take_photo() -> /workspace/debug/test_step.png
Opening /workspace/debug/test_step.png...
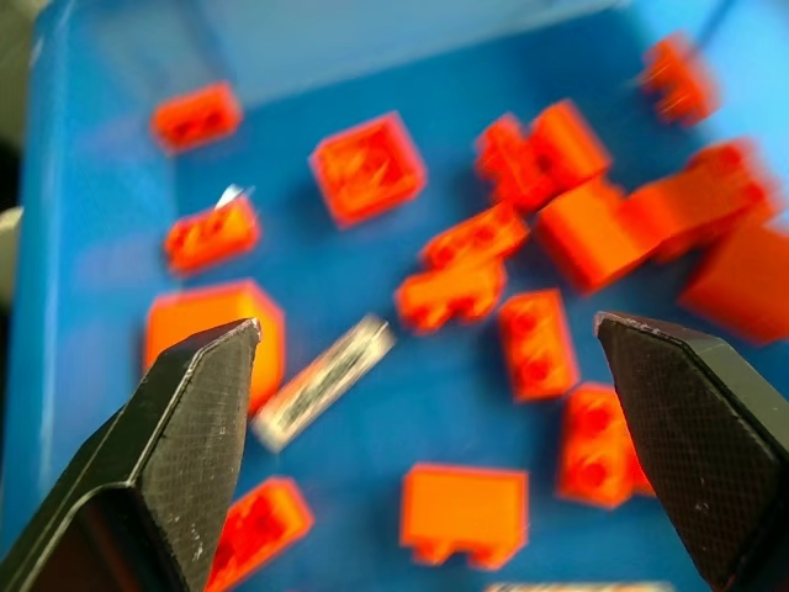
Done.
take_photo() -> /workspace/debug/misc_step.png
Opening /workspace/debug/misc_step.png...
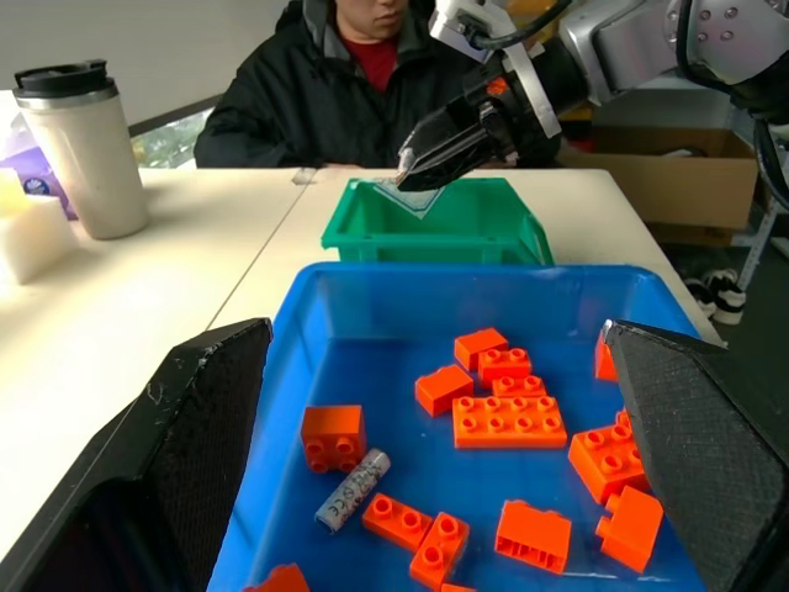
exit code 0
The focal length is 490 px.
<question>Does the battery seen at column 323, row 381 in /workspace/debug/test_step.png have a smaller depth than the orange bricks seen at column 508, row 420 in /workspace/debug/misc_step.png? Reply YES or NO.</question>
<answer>YES</answer>
